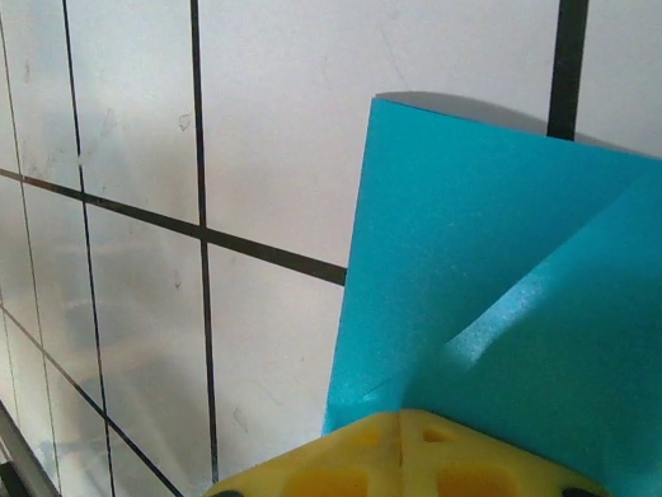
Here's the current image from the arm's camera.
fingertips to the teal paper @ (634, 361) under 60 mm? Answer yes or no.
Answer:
yes
